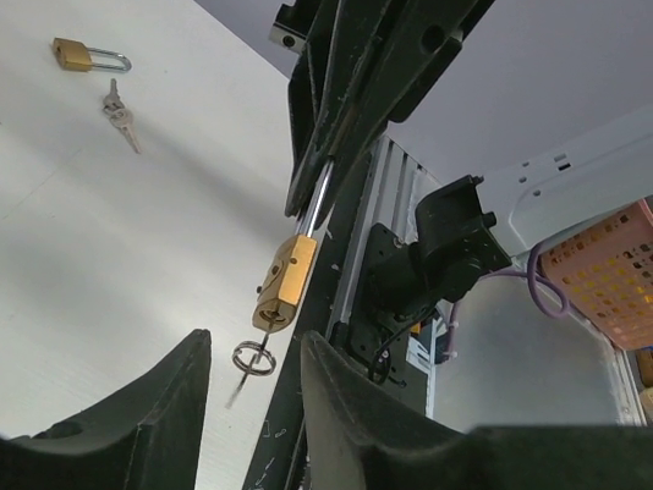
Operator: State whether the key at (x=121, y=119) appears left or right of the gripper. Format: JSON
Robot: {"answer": "left"}
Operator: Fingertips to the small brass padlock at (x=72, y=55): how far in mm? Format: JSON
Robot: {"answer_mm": 396}
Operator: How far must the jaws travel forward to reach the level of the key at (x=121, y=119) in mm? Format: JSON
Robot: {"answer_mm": 308}
